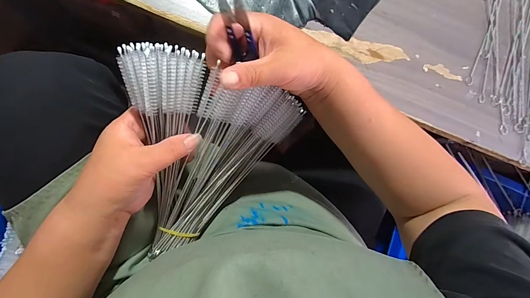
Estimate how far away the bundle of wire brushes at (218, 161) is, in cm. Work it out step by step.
Endpoints: (153, 43), (153, 258)
Physical size ≈ 22.2 cm
Size in the image = 258 - 43 = 215 px
Focal length ≈ 290 px
Depth = focal length · physical size / size in the image = 290 · 22.2 / 215 = 29.9 cm
